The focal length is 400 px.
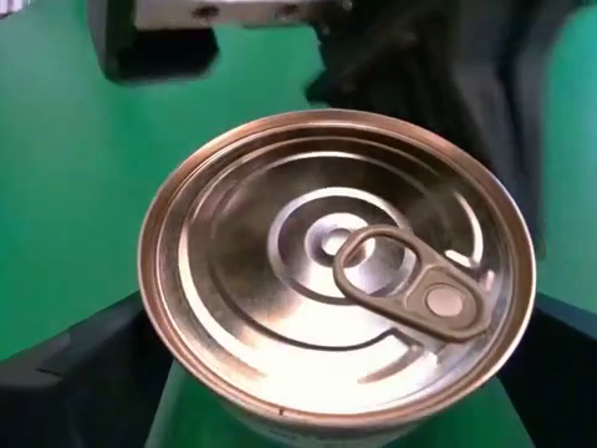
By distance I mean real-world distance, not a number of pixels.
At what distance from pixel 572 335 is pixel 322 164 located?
62 millimetres

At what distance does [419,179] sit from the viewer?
97mm

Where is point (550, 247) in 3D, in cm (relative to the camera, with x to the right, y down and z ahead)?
(9.4, 0.9, 15.0)

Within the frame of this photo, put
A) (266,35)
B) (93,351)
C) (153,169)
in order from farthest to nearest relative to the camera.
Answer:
(266,35), (153,169), (93,351)

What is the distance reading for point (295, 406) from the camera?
69mm

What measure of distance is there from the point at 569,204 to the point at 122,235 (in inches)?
7.11

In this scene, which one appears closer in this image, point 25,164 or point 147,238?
point 147,238

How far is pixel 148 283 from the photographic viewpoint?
8.2 centimetres

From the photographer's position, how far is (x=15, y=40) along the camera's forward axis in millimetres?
298

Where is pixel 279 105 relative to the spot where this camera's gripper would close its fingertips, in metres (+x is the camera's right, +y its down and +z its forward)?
(-0.020, -0.085, 0.115)

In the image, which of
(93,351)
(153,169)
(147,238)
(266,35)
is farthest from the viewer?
(266,35)

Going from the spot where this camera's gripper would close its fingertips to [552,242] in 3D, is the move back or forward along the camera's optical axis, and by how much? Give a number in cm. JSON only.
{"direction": "forward", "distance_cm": 4.3}

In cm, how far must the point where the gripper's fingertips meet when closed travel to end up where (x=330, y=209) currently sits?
2.6

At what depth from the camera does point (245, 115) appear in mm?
217

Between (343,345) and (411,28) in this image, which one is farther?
(411,28)

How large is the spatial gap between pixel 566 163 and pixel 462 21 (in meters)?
0.121

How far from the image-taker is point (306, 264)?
88mm

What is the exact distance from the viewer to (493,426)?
106mm

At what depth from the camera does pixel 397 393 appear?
7.1cm

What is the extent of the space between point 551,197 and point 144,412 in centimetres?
17.1

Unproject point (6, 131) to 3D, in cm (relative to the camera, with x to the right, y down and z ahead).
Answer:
(-15.4, -4.9, 20.9)

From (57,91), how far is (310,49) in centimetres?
16.4

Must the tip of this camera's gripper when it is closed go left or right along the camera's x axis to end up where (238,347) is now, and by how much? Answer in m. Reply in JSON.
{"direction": "left", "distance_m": 0.021}

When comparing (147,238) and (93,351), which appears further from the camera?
(147,238)

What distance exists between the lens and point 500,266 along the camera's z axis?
0.277 feet

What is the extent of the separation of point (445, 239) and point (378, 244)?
0.015 meters

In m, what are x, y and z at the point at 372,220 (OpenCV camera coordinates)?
(0.017, -0.001, 0.095)
